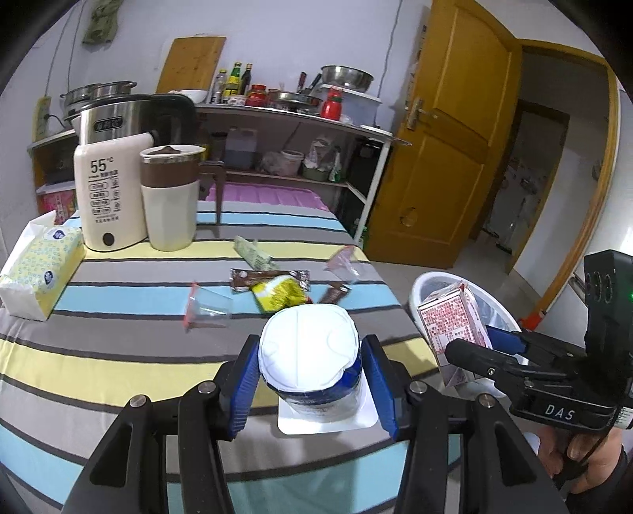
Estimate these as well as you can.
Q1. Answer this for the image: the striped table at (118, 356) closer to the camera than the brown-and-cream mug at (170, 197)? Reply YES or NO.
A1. YES

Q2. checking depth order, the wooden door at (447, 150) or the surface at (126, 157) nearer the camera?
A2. the surface at (126, 157)

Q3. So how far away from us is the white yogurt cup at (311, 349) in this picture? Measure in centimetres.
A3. 10.1 cm

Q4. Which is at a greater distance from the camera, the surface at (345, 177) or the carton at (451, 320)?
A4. the surface at (345, 177)

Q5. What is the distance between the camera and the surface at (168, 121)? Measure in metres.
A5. 0.254 m

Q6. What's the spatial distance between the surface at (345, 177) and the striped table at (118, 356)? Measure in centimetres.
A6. 137.6 cm

